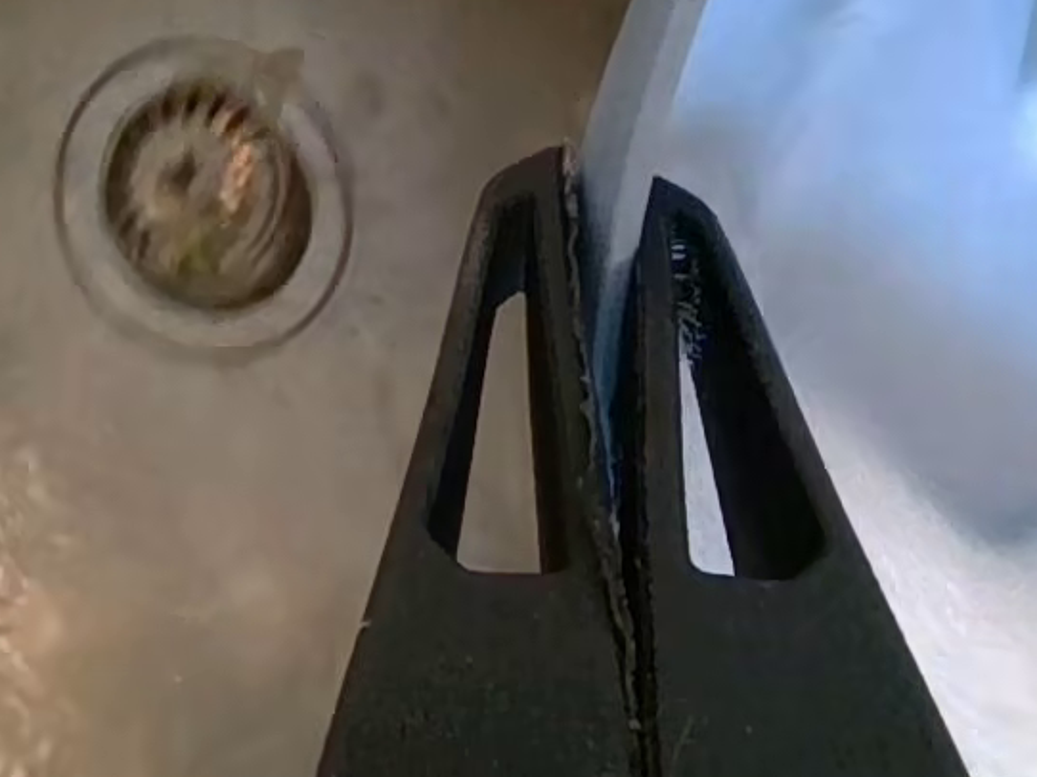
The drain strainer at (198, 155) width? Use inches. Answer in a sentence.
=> A gripper closing on the drain strainer at (198, 155) needs an opening of about 4.4 inches.
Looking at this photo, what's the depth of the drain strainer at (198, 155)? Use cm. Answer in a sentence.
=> Seen from the camera, the drain strainer at (198, 155) lies at a depth of 45.7 centimeters.
